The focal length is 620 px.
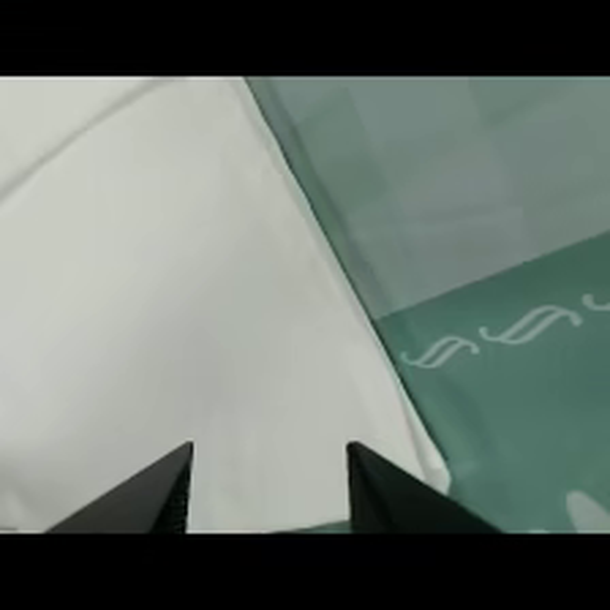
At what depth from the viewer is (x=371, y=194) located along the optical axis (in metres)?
0.23

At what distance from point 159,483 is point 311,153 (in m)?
0.15

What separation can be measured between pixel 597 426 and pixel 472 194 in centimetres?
8.4

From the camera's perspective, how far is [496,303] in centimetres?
20.9

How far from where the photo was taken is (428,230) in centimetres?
21.9

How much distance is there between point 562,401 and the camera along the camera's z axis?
20.3 cm

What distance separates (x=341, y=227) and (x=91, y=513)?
15.2 cm

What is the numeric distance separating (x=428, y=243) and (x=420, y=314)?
27 millimetres

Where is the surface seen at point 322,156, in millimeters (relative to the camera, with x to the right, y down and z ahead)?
(22, -71, 242)

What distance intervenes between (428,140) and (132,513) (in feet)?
0.50

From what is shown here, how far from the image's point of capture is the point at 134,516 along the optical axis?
0.454ft

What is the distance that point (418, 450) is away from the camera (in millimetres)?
254

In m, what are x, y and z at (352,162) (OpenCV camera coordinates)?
(0.033, -0.066, 0.233)

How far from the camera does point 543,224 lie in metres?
0.19

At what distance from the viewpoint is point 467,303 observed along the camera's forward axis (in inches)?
8.56

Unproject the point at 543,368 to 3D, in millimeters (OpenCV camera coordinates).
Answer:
(91, 10, 205)

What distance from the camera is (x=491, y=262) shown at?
0.21 m

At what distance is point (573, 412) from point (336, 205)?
0.11 metres
